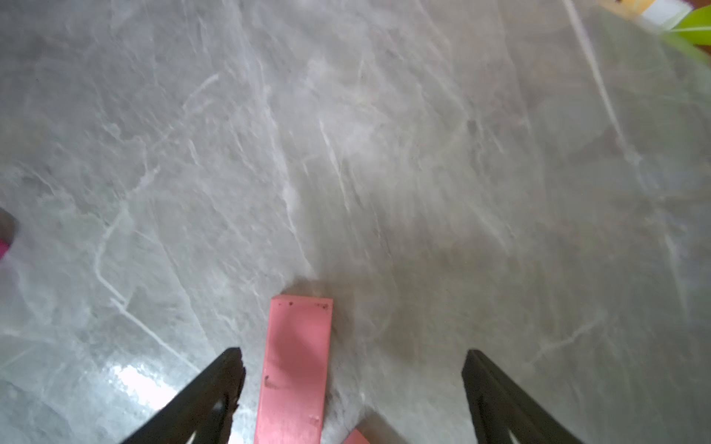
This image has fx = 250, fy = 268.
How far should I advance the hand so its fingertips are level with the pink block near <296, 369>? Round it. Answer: About 1 cm
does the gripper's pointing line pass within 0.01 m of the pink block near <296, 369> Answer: Nope
